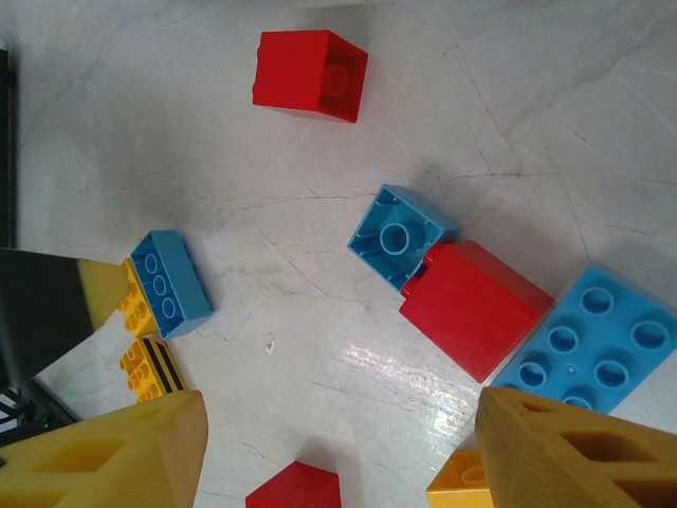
> On which side of the red brick @ <476, 307>, left or right as the camera sees it, should a brace go so it doesn't tip when the gripper pushes it sideways?
right
> Using column numbers that increase to the right, is the column of the small blue brick @ <397, 233> the smaller number compared with the larger blue brick @ <592, 339>?
yes
> Scanning this photo from bottom to top, which of the larger blue brick @ <592, 339> or the small blue brick @ <397, 233> do you reach last?
the small blue brick
> If the larger blue brick @ <592, 339>'s image x-coordinate (increasing rightward) were mistakenly reported using the red brick @ <476, 307>'s, would the value be too small or too large?
too small
